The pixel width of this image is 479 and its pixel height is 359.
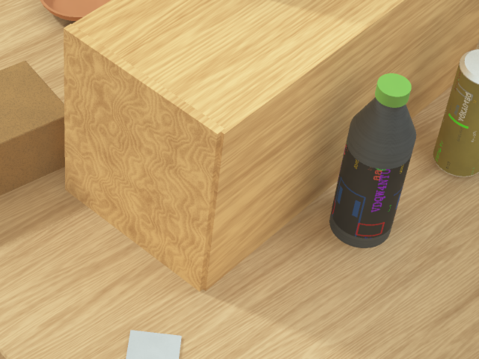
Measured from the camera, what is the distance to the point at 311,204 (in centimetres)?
126.2

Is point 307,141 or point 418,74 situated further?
point 418,74

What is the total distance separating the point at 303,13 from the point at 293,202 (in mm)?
190

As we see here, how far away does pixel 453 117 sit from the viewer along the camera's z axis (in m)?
1.256

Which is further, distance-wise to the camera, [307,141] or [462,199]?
[462,199]

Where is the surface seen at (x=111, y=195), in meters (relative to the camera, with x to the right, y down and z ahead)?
(-0.120, 0.015, 1.191)

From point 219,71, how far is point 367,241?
252mm

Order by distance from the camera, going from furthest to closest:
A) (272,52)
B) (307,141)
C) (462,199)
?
(462,199), (307,141), (272,52)

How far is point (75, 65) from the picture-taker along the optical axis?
1113 mm

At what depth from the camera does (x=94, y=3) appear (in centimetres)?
143.5

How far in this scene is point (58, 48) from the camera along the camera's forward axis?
4.541 ft

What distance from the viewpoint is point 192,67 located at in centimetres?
107.7

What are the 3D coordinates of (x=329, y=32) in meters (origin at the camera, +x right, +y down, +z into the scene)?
(0.079, -0.130, 1.125)

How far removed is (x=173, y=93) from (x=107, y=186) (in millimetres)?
170

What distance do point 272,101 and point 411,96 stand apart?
0.298m

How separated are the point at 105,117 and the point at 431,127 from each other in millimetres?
394

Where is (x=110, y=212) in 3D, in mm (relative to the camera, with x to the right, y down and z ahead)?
(-122, 31, 1208)

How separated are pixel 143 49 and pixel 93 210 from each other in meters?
0.208

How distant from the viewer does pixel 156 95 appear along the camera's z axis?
1.054 metres

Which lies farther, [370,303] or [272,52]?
[370,303]

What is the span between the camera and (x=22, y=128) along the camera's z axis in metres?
1.198

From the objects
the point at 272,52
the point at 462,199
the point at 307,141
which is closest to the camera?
the point at 272,52

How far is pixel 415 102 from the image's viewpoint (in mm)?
1342
